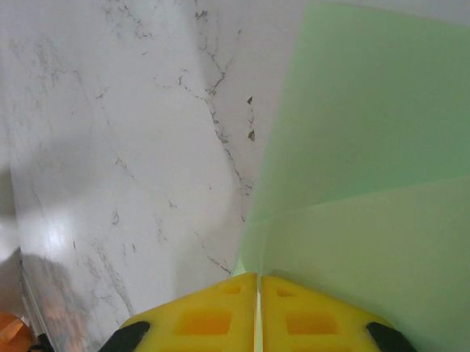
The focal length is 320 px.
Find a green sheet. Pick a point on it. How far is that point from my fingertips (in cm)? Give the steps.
Where the fingertips would meet: at (260, 290), depth ≈ 9.3 cm
Green sheet: at (385, 205), depth ≈ 6.6 cm
Forward = object depth - fingertip depth = 6.6 - 9.3 = -2.7 cm
Right of the fingertips ≈ 2.6 cm
Down from the fingertips ≈ -2.8 cm
Distance = √(forward² + right² + down²) = √((-2.7)² + 2.6² + (-2.8)²) = 4.7 cm
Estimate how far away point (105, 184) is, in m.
0.191
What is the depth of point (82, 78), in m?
0.198
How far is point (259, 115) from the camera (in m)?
0.090
